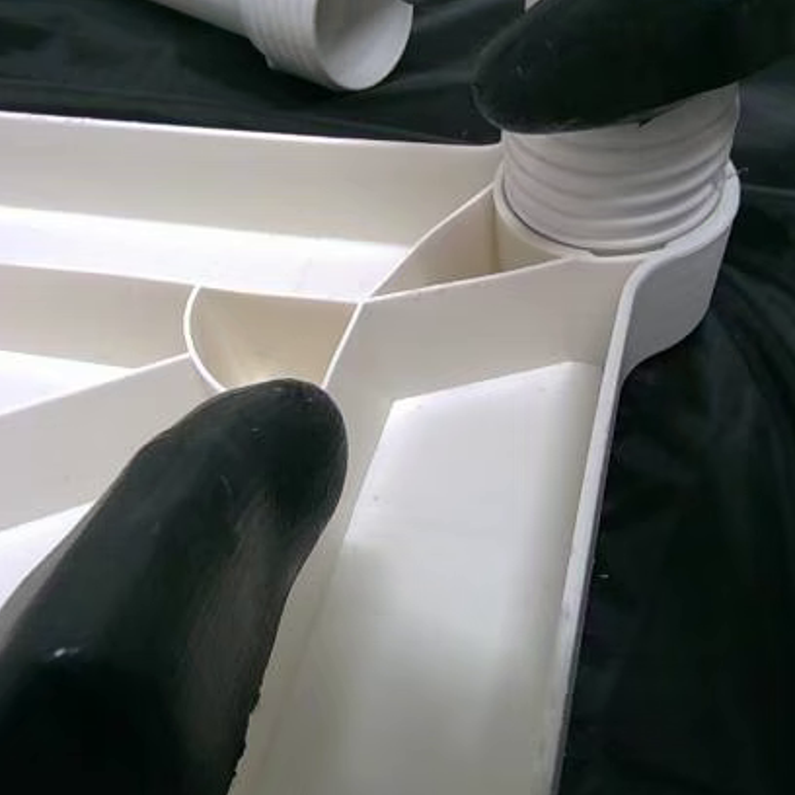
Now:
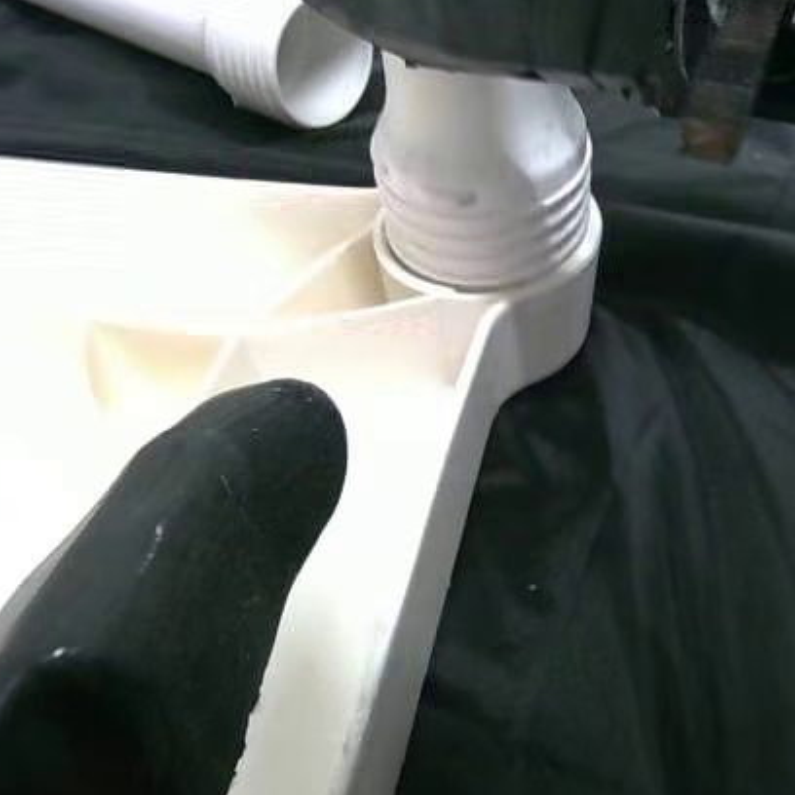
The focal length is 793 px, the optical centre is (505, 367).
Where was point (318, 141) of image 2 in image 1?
[361, 104]
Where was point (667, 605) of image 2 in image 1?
[758, 600]
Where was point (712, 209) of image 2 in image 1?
[781, 174]
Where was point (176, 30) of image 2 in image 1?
out of view
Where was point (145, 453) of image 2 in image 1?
on the gripper
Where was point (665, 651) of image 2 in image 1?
[758, 650]
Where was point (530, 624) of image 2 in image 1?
[613, 620]
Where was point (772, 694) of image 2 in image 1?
out of view
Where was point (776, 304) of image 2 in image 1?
out of view
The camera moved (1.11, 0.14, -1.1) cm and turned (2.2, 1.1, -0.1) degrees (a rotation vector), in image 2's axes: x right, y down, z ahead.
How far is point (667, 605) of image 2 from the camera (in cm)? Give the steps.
Same point in image 1: (758, 600)
Lens distortion: small
Corrected for the turn = (758, 600) rotated by (-2.2, -1.1, 0.1) degrees = (744, 632)
Parallax in x = 744 - 667 = 77 px
Pixels from centre = 744 - 505 = 239 px
Depth = (focal length * move right - pixels from centre * move ahead) / parallax = (793 * 1.11 - 239 * (-1.1)) / 77 = (880.23 - (-262.9)) / 77 = 1143.13 / 77 = 14.8 cm
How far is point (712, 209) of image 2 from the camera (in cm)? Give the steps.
Same point in image 1: (781, 174)
Lens distortion: small
Corrected for the turn = (781, 174) rotated by (-2.2, -1.1, 0.1) degrees = (762, 208)
Parallax in x = 762 - 712 = 50 px
Pixels from centre = 762 - 505 = 257 px
Depth = (focal length * move right - pixels from centre * move ahead) / parallax = (793 * 1.11 - 257 * (-1.1)) / 50 = (880.23 - (-282.7)) / 50 = 1162.93 / 50 = 23.3 cm
